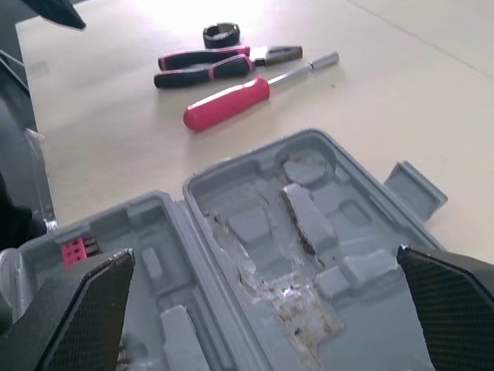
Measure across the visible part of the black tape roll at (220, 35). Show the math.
Physical span ≈ 4.2 cm
Edges: (203, 35), (239, 35)
Span in the image = 239 - 203 = 36 px
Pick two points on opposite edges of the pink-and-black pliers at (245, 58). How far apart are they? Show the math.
Physical span ≈ 15.3 cm
Edges: (157, 73), (301, 49)
Span in the image = sqrt((301 - 157)^2 + (73 - 49)^2) = 146 px
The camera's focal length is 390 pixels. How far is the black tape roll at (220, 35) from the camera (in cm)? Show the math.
Depth = focal length * physical span / span in the image = 390 * 4.2 / 36 = 45.5 cm
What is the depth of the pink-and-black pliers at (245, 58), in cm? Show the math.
Depth = focal length * physical span / span in the image = 390 * 15.3 / 146 = 40.9 cm
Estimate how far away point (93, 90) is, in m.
0.44
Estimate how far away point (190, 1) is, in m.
0.57
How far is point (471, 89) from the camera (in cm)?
35.5
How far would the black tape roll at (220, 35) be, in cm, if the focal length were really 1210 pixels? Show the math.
Depth = focal length * physical span / span in the image = 1210 * 4.2 / 36 = 141.2 cm
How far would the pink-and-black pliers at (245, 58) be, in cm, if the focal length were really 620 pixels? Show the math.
Depth = focal length * physical span / span in the image = 620 * 15.3 / 146 = 65.0 cm
